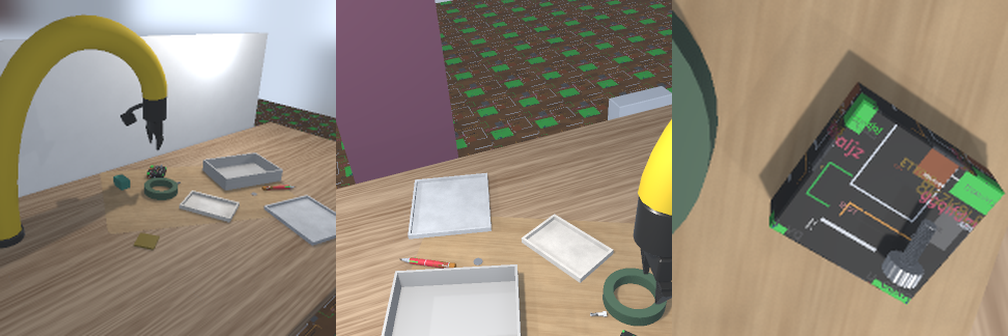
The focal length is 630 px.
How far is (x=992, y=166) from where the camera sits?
0.807 ft

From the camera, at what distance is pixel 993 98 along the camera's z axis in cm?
23.4

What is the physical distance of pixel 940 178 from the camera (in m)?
0.221

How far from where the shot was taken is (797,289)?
0.264m

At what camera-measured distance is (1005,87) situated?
0.233 metres
